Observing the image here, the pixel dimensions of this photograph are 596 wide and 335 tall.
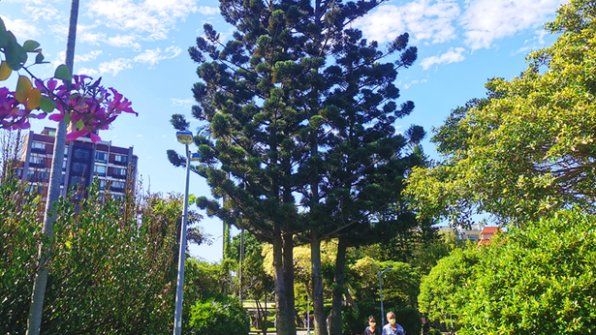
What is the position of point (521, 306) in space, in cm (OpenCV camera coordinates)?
(235, 145, 573)

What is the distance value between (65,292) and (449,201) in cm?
683

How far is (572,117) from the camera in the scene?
738cm

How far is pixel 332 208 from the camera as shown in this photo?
19978 millimetres

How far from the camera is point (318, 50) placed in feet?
72.4

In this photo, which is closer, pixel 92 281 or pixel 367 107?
pixel 92 281

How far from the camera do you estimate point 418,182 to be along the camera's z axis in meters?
10.8

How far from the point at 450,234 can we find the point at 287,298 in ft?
54.0

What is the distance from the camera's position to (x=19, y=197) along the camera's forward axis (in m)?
9.56

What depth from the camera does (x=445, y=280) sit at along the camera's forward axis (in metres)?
15.3

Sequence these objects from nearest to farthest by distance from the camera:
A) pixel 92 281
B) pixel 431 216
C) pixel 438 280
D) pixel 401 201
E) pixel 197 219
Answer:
pixel 92 281 < pixel 431 216 < pixel 438 280 < pixel 401 201 < pixel 197 219

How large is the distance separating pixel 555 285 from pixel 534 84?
14.9ft

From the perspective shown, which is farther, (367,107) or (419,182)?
(367,107)

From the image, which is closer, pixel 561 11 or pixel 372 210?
pixel 561 11

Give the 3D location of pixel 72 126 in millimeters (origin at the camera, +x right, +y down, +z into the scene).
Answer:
(-859, -157, 1920)

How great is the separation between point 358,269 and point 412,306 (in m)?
4.79

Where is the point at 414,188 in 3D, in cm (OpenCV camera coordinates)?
(237, 41, 1083)

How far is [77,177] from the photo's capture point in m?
60.6

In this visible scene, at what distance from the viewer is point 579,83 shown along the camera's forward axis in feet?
26.3

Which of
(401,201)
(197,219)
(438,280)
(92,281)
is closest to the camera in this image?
(92,281)

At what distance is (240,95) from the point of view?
69.0ft

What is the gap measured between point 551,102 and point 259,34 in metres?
15.5

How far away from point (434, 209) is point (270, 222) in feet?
34.6
